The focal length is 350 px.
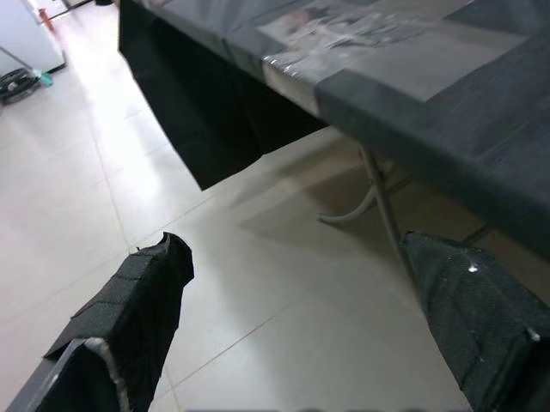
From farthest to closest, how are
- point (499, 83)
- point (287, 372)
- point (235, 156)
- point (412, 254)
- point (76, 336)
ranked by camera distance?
point (235, 156) → point (287, 372) → point (499, 83) → point (412, 254) → point (76, 336)

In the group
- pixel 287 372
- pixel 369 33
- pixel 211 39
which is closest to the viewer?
pixel 369 33

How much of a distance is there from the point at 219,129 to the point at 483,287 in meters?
0.857

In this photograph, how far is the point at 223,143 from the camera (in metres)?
0.909

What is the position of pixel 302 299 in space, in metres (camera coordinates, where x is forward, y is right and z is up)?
(0.867, 0.059, -0.234)

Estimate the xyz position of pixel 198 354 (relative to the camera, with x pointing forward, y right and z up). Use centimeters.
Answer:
(84.3, -19.4, -36.2)

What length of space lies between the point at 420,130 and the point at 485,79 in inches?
1.47

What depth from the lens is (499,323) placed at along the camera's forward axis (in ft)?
0.213

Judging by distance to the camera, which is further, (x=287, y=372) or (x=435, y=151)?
(x=287, y=372)

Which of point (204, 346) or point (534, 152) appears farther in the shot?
point (204, 346)

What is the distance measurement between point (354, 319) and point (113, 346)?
806mm

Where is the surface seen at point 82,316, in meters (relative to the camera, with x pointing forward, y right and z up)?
(0.064, -0.037, -0.021)

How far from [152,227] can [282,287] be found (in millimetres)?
561

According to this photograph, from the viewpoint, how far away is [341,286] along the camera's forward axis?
862mm

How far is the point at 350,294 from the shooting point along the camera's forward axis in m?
0.841

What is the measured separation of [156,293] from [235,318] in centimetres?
84.7

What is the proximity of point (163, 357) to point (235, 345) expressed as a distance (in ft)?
2.660

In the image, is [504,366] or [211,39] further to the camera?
[211,39]

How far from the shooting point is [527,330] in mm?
60

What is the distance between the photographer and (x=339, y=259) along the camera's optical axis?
0.912 m

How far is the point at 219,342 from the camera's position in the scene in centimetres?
84.8

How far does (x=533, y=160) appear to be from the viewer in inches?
3.96

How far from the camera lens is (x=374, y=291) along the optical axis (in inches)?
32.72
